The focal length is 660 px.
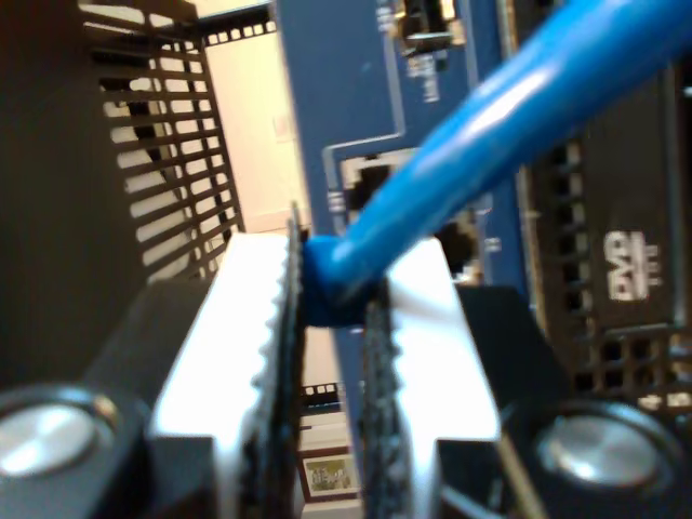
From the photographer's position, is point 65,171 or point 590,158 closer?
point 590,158

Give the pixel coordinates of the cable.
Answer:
(476,162)

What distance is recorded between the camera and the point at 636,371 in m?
0.131

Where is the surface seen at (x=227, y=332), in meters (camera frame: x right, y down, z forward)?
(-0.015, 0.009, 0.080)

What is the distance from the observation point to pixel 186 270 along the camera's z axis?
1.469ft

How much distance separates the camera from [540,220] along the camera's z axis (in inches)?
4.95

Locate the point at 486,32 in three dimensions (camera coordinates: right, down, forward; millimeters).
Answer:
(26, -44, 130)

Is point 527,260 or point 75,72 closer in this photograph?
point 527,260

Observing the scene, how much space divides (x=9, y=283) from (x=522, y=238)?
0.235 meters

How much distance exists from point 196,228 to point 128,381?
0.412 metres

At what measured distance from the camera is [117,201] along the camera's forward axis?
0.370 meters

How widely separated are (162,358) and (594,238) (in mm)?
85

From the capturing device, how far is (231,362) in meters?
0.074

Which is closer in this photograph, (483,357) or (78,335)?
(483,357)

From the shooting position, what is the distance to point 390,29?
0.437 feet

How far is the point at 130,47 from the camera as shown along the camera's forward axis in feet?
1.346

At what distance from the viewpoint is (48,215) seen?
31.2 centimetres

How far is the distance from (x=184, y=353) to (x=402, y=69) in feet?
0.269
